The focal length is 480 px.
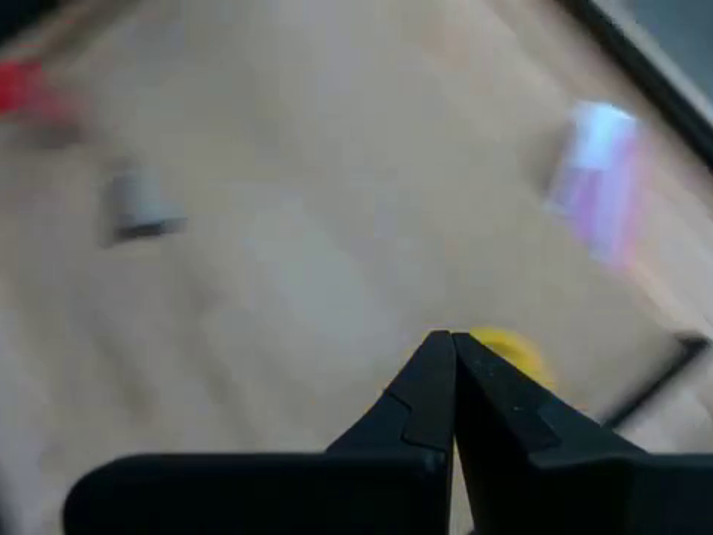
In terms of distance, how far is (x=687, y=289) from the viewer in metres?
0.398

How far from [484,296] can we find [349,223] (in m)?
0.098

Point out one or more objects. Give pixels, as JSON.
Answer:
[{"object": "yellow jar", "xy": [501, 354]}]

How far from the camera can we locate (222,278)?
1.583 feet

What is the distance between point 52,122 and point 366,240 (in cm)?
41.0

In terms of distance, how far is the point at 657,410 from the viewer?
0.387m

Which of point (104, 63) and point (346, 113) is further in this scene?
point (104, 63)

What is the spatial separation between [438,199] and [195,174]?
11.81 inches

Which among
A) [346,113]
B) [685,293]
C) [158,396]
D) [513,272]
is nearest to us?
[513,272]

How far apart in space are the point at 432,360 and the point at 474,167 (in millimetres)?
240

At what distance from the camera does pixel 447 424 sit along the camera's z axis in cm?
6.3

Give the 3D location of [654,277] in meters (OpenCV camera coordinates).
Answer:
(0.267, 0.009, 0.405)

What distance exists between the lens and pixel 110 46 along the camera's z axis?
553 millimetres

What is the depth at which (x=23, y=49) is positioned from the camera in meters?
0.574

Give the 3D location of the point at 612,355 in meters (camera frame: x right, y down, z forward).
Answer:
(0.151, 0.052, 0.269)

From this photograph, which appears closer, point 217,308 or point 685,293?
point 685,293

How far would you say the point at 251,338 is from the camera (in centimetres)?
46.7

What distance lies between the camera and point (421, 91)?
0.319m
